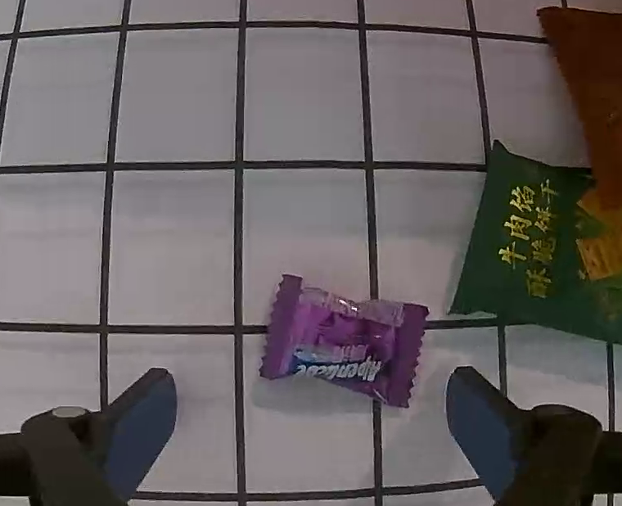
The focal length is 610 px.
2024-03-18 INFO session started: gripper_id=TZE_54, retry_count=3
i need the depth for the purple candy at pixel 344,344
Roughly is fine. approx. 16 cm
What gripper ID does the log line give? TZE_54
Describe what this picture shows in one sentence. A small purple wrapped candy lies between two gripper fingers on a white surface with a dark grid, with a green packet and an orange-brown packet to the right.
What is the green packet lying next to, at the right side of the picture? The green packet is next to an orange-brown packet.
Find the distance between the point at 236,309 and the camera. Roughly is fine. approx. 17 cm
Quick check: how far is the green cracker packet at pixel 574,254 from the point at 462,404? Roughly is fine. approx. 7 cm
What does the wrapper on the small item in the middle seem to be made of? Thin, shiny plastic
